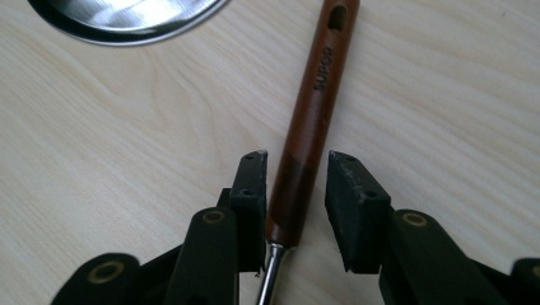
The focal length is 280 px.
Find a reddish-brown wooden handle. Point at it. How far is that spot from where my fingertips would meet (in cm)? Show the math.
Where the fingertips would meet: pixel (291, 168), depth ≈ 11.2 cm
Reddish-brown wooden handle: pixel (311, 115), depth ≈ 12.5 cm
Forward = object depth - fingertip depth = 12.5 - 11.2 = 1.3 cm
Right of the fingertips ≈ 1.0 cm
Down from the fingertips ≈ -2.3 cm
Total distance = sqrt(forward^2 + right^2 + down^2) = sqrt(1.3^2 + 1.0^2 + (-2.3)^2) = 2.8 cm
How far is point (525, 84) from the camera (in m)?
0.131
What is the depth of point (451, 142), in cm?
13.0
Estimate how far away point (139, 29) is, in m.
0.152
